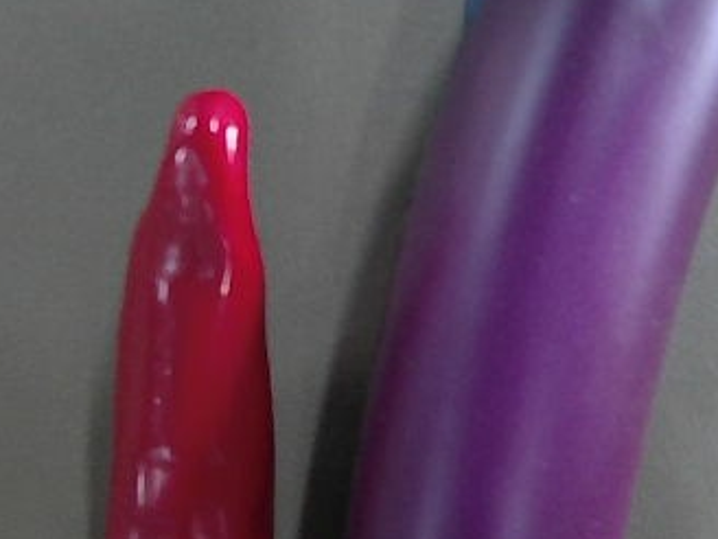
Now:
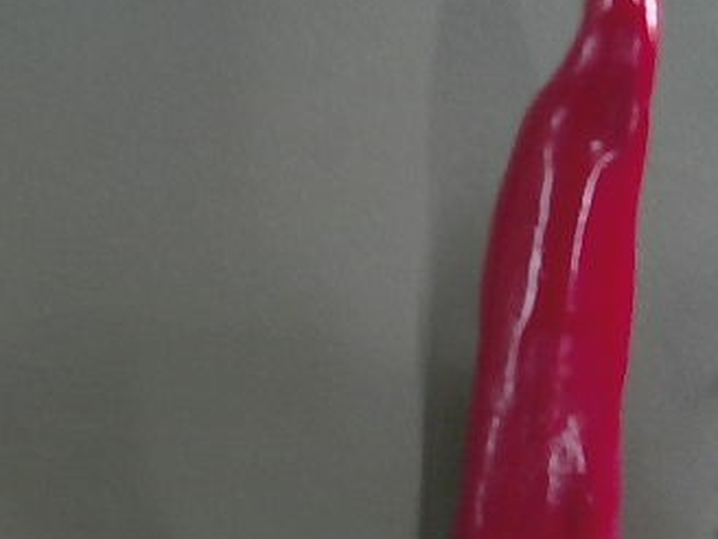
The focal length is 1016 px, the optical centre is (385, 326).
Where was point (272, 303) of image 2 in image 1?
out of view
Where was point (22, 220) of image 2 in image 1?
out of view
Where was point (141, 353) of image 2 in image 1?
out of view
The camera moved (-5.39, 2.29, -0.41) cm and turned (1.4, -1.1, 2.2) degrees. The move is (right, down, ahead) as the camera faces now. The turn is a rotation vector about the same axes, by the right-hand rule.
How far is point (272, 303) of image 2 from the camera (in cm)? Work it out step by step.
Match in image 1: out of view, so can't triangulate
Depth ≈ 18.5 cm
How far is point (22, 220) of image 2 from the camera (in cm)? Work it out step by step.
Match in image 1: out of view, so can't triangulate
Depth ≈ 18.8 cm
